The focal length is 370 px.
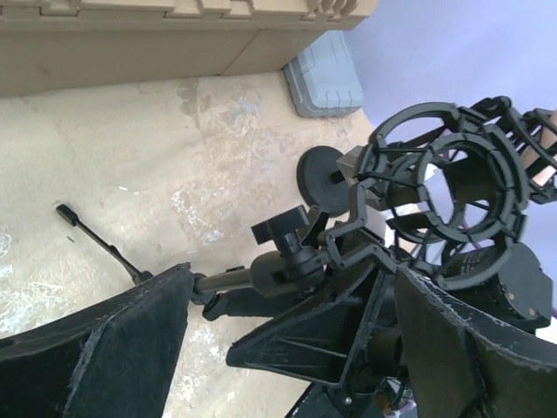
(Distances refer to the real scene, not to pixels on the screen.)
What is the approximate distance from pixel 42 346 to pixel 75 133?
1.229ft

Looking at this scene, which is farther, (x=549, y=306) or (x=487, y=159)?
(x=549, y=306)

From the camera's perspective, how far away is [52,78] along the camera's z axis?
36.2 centimetres

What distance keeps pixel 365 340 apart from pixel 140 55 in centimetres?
32.7

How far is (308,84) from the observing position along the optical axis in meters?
0.53

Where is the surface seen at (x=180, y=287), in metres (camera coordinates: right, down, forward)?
(-0.034, 0.028, 0.137)

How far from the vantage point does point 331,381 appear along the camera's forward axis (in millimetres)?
253

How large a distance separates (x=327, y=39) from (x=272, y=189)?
0.25 m

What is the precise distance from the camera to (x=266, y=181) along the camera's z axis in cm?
51.1

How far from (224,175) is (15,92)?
21.8cm

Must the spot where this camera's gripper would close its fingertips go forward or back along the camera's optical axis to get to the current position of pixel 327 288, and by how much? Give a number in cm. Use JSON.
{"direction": "forward", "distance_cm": 9.8}

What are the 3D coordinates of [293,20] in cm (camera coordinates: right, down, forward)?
(1.5, -18.1, 36.0)

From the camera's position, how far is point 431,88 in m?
0.59

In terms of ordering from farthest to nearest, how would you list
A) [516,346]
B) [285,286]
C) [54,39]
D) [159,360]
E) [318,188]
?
[318,188]
[54,39]
[285,286]
[159,360]
[516,346]

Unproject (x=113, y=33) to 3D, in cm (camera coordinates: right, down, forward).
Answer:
(-13.1, -14.0, 31.2)

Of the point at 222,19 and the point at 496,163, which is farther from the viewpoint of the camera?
the point at 222,19

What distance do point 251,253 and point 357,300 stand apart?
248 millimetres

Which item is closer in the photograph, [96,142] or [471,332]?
[471,332]

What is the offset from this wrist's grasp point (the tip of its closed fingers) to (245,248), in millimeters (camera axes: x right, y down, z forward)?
(-46, 24, 323)

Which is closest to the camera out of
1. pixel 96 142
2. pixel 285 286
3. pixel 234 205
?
pixel 285 286

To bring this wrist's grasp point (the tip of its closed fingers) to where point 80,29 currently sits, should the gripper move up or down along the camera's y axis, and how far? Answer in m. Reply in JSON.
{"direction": "up", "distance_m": 0.147}

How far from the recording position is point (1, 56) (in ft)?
0.97

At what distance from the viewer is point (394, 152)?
17.7 cm

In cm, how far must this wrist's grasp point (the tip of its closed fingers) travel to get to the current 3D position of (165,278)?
4.8

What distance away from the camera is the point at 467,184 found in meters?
0.19

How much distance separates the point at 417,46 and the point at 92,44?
18.36 inches

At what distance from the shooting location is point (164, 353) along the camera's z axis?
12.3 centimetres
